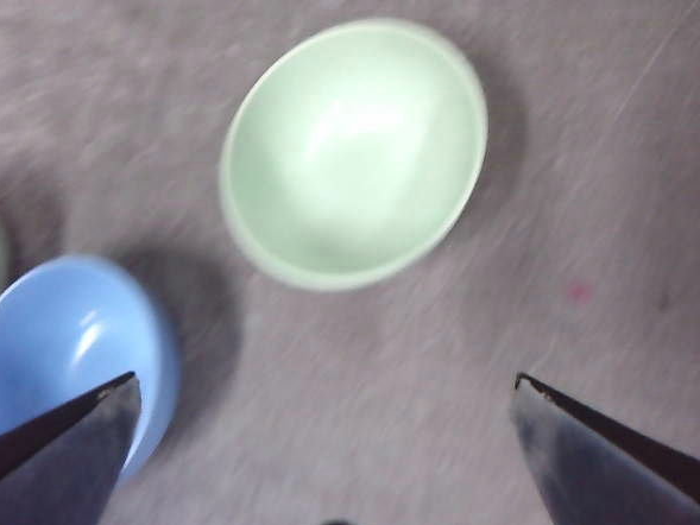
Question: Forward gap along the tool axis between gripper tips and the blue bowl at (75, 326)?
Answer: Approximately 0.20m.

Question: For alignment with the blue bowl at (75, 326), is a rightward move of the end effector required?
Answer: No.

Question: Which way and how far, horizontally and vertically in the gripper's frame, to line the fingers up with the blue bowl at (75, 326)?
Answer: 0.16m left, then 0.08m down.

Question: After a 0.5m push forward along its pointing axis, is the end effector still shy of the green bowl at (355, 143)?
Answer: No.

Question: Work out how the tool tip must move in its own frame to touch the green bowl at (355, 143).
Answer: 0.02m right, then 0.03m up, then 0.22m forward.

